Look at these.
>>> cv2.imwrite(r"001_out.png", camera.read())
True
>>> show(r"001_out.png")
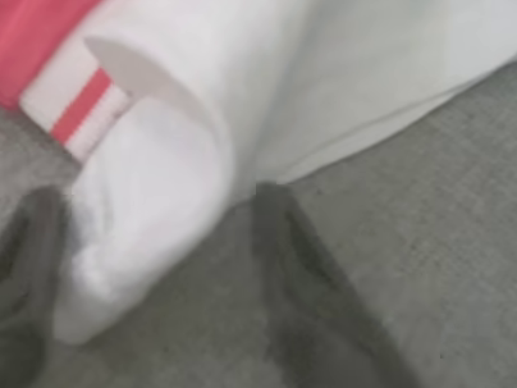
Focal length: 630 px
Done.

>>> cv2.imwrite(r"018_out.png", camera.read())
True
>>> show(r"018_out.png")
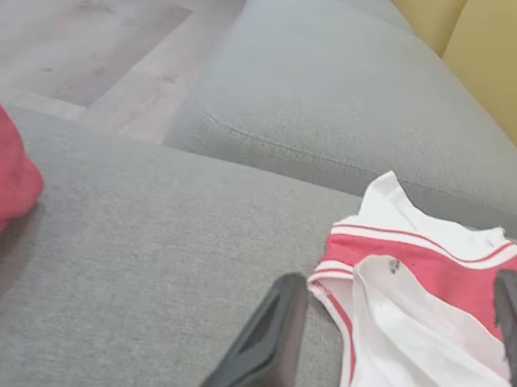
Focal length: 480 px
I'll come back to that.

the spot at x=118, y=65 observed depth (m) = 1.54
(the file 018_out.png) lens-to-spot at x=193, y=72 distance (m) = 1.65
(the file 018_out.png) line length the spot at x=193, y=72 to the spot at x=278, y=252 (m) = 1.43
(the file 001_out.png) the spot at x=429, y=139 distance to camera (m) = 0.14
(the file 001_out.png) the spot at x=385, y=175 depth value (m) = 0.13
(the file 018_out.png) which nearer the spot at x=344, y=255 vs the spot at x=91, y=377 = spot at x=91, y=377
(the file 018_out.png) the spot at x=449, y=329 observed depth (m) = 0.24
